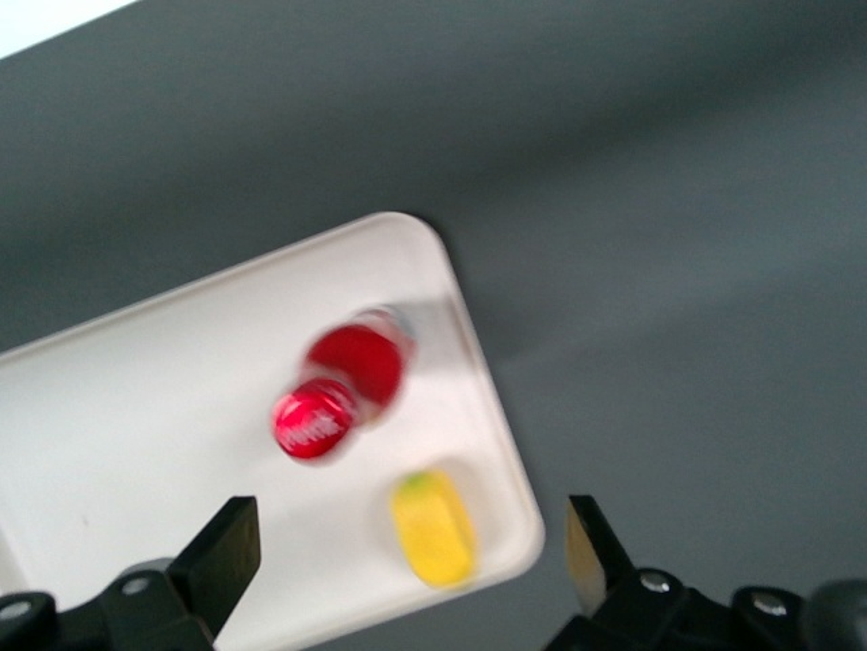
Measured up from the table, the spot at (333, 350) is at 4.8 in.
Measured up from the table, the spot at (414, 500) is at 1.5 in.
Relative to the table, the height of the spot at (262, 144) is 0.0 in.
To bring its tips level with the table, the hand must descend 8.1 in.
